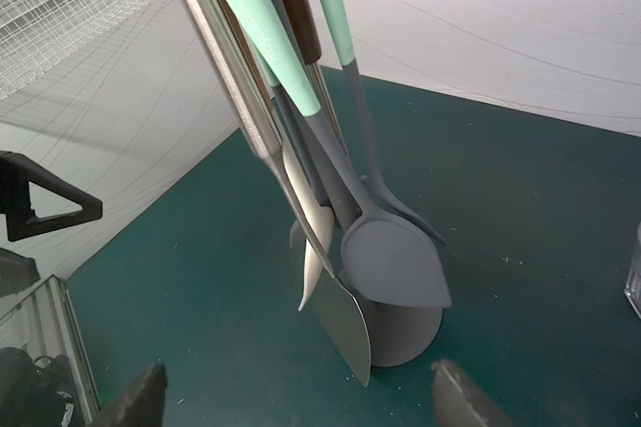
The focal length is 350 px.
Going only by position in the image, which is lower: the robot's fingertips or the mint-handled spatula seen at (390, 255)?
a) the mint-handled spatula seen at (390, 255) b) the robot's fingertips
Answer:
b) the robot's fingertips
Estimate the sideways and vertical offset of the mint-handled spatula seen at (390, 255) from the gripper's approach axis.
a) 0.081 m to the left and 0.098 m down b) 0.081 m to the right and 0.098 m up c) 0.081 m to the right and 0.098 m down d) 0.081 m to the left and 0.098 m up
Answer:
c) 0.081 m to the right and 0.098 m down
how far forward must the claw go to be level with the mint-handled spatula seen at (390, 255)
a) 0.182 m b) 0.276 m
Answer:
a) 0.182 m
